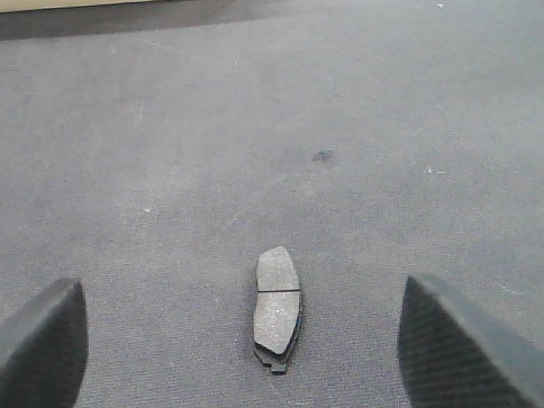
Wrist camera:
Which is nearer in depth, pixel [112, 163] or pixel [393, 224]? Pixel [393, 224].
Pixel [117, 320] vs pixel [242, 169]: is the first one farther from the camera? No.
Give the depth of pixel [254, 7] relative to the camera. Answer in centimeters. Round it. 89 cm.
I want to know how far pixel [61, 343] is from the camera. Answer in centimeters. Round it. 10 cm.
